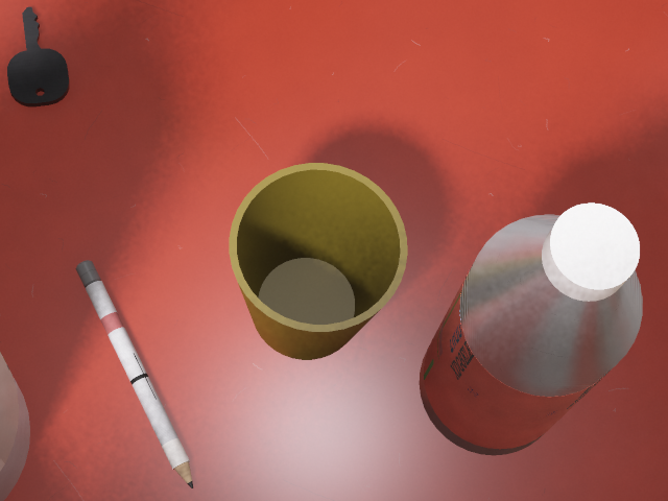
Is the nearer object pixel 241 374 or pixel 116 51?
pixel 241 374

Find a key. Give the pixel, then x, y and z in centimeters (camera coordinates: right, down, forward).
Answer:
(37, 69), at (-13.8, -8.4, 68.1)

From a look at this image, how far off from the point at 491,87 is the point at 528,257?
21.7 centimetres

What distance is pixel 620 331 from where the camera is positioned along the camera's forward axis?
51.0 cm

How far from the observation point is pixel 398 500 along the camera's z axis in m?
0.632

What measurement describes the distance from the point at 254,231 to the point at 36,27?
166 millimetres

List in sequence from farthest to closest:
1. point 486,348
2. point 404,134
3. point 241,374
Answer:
point 404,134 → point 241,374 → point 486,348

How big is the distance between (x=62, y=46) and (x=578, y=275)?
1.050ft

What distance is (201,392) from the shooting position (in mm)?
641

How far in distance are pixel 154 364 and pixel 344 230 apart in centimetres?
10.4

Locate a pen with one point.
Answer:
(135, 370)

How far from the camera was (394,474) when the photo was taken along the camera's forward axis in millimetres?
636

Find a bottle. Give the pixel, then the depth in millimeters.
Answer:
[533, 328], 502 millimeters

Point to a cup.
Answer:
(316, 257)

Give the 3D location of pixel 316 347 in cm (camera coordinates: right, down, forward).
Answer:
(-0.7, 4.0, 60.9)

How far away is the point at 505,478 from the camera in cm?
63.9

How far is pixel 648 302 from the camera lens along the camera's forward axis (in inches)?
26.43

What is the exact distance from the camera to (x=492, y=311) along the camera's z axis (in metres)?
0.513

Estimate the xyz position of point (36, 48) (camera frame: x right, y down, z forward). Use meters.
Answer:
(-0.139, -0.095, 0.685)

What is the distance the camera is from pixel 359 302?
0.647m
